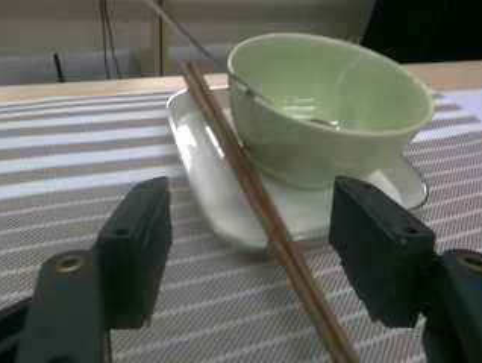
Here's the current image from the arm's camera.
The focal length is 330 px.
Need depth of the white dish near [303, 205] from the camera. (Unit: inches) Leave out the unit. 8.1
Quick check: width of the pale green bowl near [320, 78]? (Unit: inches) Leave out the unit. 4.3
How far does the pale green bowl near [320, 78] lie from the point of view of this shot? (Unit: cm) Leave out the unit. 24.3
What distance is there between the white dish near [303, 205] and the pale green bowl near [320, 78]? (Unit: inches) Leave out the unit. 4.0
